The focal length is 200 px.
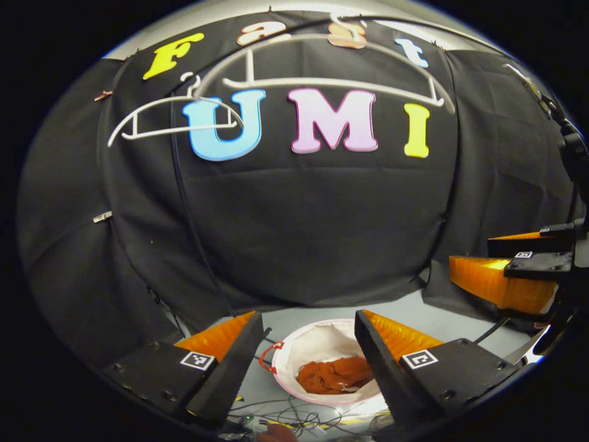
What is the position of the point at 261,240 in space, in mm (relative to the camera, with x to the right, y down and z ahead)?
(-141, 96, 829)

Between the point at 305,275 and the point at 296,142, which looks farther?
the point at 305,275

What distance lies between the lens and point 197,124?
589mm

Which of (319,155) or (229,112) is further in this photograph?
(319,155)

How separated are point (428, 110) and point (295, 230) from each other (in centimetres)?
89.7

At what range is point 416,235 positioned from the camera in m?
0.917

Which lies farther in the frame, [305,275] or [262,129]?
[305,275]

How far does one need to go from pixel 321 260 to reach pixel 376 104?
2.720ft

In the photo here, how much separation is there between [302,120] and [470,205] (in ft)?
3.281

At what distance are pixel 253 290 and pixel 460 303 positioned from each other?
127.9 cm

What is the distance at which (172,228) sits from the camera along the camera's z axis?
0.753 metres

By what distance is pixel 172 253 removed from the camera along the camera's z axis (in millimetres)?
808

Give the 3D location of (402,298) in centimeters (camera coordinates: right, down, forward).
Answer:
(68.7, 56.7, 103.4)

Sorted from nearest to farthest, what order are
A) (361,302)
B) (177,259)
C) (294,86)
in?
(294,86)
(177,259)
(361,302)

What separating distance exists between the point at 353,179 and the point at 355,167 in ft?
0.179

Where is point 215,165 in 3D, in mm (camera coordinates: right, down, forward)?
(-299, -236, 667)

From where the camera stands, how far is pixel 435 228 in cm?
91.6

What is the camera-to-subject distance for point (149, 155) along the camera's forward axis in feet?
1.976

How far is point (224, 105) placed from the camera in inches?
21.77

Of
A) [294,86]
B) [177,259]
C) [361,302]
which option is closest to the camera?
[294,86]

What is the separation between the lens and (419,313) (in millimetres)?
912

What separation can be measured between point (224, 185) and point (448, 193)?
43.39 inches

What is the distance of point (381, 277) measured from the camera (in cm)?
101.2
